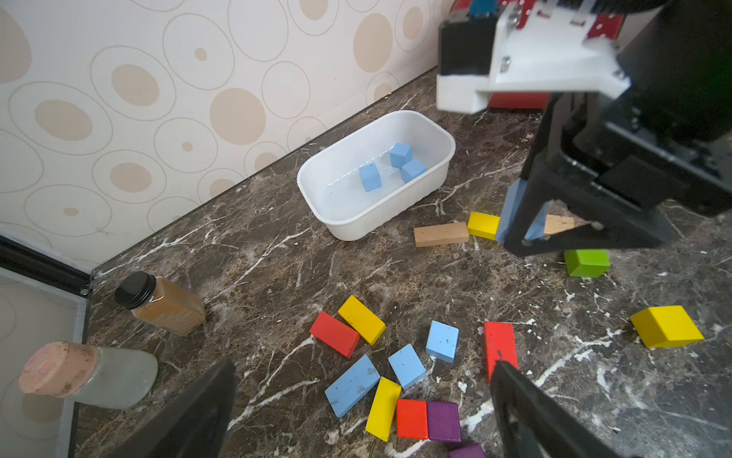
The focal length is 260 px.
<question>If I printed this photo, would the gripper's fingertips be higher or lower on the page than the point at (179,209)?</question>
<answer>lower</answer>
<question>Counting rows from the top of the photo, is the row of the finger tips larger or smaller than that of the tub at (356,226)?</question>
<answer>larger</answer>
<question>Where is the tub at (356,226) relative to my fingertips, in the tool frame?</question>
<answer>left 1.0cm / down 7.9cm / forward 27.2cm</answer>
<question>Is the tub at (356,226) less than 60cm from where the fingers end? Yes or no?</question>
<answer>yes</answer>
